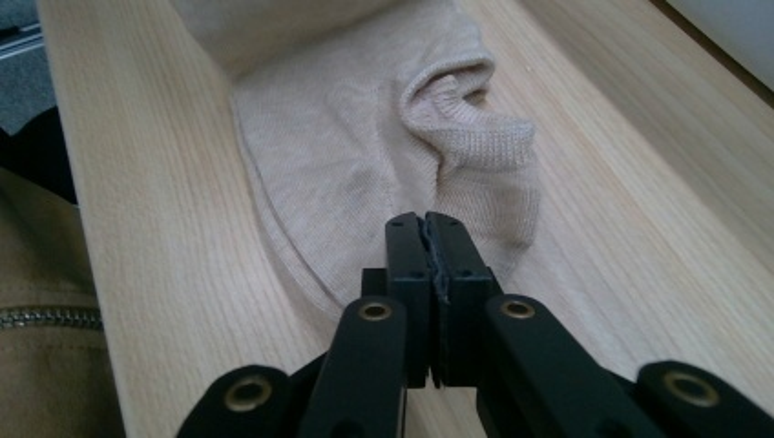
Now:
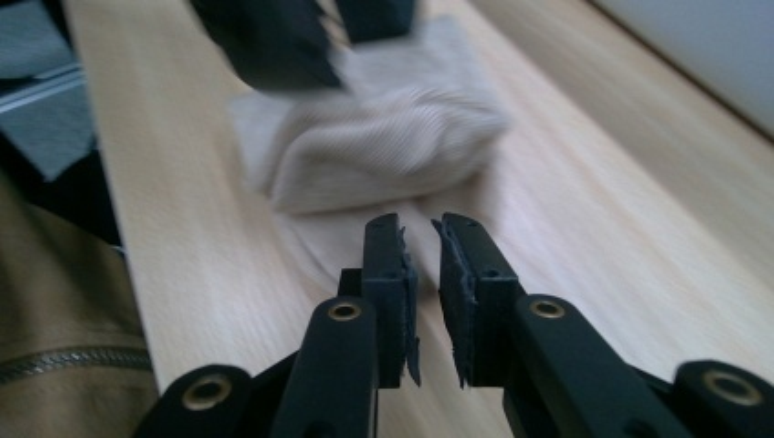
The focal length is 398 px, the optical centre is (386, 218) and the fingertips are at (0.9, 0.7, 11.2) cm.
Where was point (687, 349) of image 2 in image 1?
[682, 345]
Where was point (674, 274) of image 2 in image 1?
[675, 265]
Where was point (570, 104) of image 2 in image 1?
[578, 74]
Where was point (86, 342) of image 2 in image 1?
[39, 301]
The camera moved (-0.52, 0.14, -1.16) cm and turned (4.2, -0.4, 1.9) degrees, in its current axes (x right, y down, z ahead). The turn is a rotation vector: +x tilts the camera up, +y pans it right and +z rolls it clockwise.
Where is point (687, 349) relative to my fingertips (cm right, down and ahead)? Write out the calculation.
In image 1: (682, 345)
Lens distortion: small
With the camera's turn undone = (682, 345) rotated by (-4.2, 0.4, -1.9) degrees = (699, 368)
Disparity in y = 368 - 349 = 19 px
Pixels from centre = 368 - 218 = 150 px
Depth = (focal length × move down - pixels from centre × move ahead) / disparity = (398 × 0.14 - 150 × (-1.16)) / 19 = (55.72 - (-174)) / 19 = 229.72 / 19 = 12.1 cm
Right of the camera ≈ 9.3 cm
Down from the camera ≈ 4.0 cm
From the fingertips = (right, down, depth) - fingertips = (9.3, 4.0, 12.1) - (0.9, 0.7, 11.2) = (8.4, 3.3, 0.9) cm
Between the fingers? no
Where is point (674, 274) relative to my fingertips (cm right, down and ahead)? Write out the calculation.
In image 1: (675, 265)
Lens distortion: small
With the camera's turn undone = (675, 265) rotated by (-4.2, 0.4, -1.9) degrees = (684, 285)
Disparity in y = 285 - 274 = 11 px
Pixels from centre = 285 - 218 = 67 px
Depth = (focal length × move down - pixels from centre × move ahead) / disparity = (398 × 0.14 - 67 × (-1.16)) / 11 = (55.72 - (-77.72)) / 11 = 133.44 / 11 = 12.1 cm
Right of the camera = (x - centre x) × depth / focal length = (674 - 386) × 12.1 / 398 = 8.8 cm
Down from the camera = (y - centre y) × depth / focal length = (274 - 218) × 12.1 / 398 = 1.7 cm
From the fingertips = (right, down, depth) - fingertips = (8.8, 1.7, 12.1) - (0.9, 0.7, 11.2) = (7.9, 1.0, 0.9) cm
Between the fingers? no
